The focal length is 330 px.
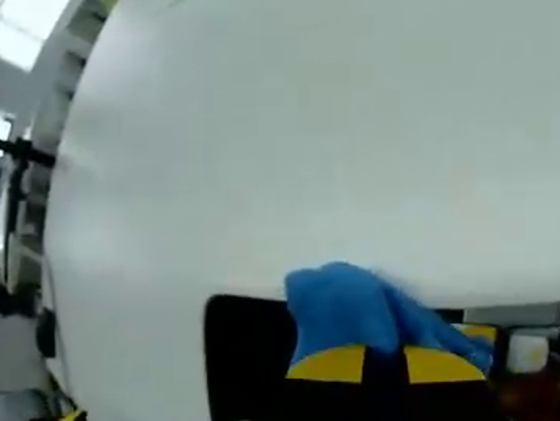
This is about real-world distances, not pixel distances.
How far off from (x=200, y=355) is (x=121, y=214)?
181mm

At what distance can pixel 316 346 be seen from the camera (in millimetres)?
121

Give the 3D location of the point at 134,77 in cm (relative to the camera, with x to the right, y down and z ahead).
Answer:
(-21.0, -17.2, 39.6)

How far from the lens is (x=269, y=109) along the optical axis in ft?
0.69

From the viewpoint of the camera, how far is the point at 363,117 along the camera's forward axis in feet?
0.55

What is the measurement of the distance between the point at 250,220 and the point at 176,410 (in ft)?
0.57

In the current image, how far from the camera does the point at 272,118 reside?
20.8cm

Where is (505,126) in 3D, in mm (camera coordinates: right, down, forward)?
(100, -38, 120)

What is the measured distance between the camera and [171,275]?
245mm

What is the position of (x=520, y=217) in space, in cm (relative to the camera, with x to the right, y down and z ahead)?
(9.8, 0.4, 11.1)

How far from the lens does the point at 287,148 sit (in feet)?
0.64

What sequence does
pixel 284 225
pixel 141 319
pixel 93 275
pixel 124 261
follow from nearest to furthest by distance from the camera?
pixel 284 225, pixel 141 319, pixel 124 261, pixel 93 275

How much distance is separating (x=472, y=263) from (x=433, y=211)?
0.097 feet

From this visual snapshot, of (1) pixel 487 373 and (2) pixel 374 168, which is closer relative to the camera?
(1) pixel 487 373

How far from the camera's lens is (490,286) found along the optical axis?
113mm

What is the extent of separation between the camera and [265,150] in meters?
0.20

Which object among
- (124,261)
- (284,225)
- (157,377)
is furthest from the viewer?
(124,261)

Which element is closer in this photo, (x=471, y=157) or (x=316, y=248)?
(x=471, y=157)

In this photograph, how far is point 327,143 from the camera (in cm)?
17.8

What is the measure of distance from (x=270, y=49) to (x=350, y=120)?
102mm

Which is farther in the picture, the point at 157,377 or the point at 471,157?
the point at 157,377

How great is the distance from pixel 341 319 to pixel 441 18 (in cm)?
16.8
